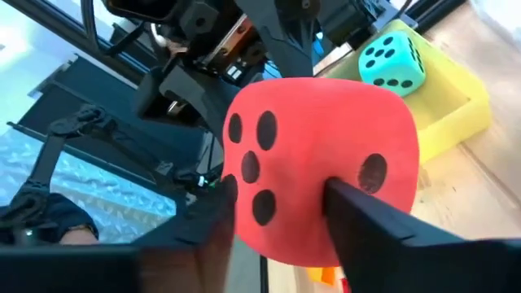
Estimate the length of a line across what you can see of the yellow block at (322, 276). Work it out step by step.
Actual size ≈ 3.9 cm
Edges: (308, 276), (334, 276)
Size in the image = 334 − 308 = 26 px
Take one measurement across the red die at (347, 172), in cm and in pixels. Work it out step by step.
Actual size ≈ 8.7 cm
Edges: (224, 172), (417, 172)
Size in the image = 417 − 224 = 193 px
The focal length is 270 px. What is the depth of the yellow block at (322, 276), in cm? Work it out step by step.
Depth = focal length × actual size / size in the image = 270 × 3.9 / 26 = 40.5 cm
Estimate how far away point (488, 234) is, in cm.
27.9
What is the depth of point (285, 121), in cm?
9.7
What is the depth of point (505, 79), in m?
0.343
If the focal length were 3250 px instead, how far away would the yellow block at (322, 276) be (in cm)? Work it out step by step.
Depth = focal length × actual size / size in the image = 3250 × 3.9 / 26 = 487.5 cm
